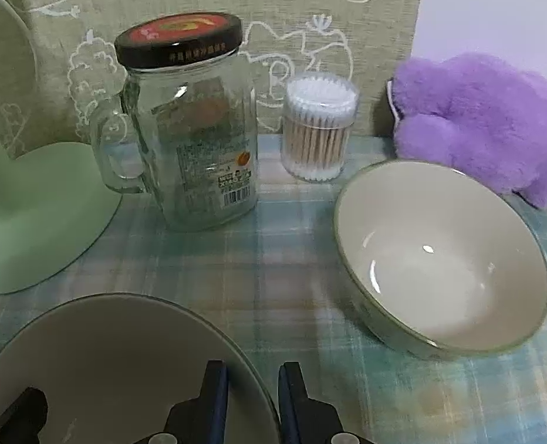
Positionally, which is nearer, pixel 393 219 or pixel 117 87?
pixel 393 219

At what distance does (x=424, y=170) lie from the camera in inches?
8.17

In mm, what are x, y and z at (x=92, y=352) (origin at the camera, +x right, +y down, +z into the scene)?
(-77, 53, 131)

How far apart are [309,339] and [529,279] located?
0.133 meters

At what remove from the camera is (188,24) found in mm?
179

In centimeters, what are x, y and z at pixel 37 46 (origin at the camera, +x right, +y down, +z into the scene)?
(-21.0, -17.4, 25.4)

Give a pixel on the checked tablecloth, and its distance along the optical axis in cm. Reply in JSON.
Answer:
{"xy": [459, 408], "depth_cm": 17.0}

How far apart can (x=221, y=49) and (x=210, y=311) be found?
5.94 inches

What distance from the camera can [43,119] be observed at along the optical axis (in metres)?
0.309

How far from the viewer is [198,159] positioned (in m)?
0.210

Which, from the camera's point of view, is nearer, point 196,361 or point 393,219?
point 196,361

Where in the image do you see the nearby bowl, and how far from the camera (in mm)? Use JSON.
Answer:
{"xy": [442, 256], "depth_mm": 212}

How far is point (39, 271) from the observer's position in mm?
224

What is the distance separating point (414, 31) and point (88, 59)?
293 mm

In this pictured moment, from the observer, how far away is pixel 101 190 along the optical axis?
10.60 inches

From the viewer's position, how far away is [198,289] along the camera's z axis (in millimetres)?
224

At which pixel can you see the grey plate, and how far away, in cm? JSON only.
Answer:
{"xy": [113, 408], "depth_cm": 13.3}

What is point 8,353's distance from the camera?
0.111 meters

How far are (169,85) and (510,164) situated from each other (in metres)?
0.272

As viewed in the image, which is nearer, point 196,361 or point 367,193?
point 196,361
